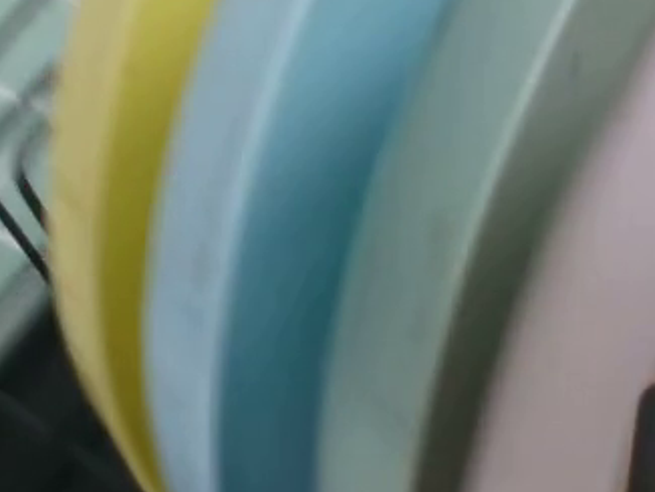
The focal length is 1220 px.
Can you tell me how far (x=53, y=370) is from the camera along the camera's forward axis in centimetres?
40.1

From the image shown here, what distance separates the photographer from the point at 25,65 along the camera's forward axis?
1.603 ft

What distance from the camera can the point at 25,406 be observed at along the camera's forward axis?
1.299ft

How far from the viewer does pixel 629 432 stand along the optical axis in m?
0.121

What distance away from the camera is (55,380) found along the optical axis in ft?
1.309

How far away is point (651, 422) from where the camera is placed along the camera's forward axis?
0.111m

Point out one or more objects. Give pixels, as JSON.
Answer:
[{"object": "mint plate", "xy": [508, 234]}]

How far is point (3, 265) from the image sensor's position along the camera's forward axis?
1.420 ft

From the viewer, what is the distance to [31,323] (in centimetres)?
41.5
